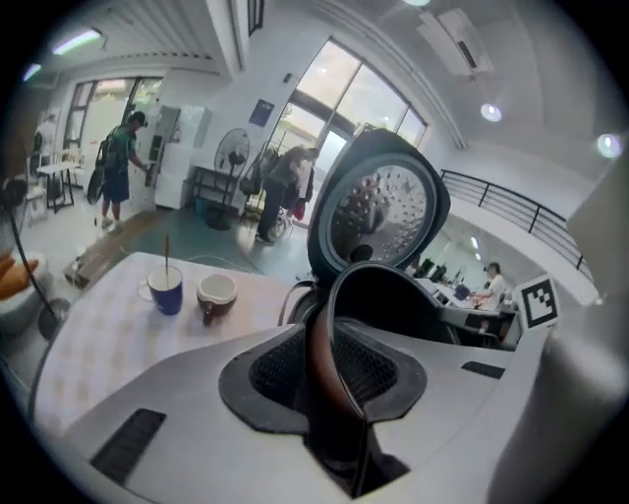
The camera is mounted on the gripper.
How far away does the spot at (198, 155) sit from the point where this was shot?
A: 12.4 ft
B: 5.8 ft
B
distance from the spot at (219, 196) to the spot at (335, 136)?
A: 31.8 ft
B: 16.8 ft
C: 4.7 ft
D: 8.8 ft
D
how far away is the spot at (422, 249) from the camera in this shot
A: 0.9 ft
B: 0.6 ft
A
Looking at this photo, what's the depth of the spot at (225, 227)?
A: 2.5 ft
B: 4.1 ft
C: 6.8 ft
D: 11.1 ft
C
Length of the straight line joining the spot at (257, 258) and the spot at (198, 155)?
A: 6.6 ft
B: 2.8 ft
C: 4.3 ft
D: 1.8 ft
A
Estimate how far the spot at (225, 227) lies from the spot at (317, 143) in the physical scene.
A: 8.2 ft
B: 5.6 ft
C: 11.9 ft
A
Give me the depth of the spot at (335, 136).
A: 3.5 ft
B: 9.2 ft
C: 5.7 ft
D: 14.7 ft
B
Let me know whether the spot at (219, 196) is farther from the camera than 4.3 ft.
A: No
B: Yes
B
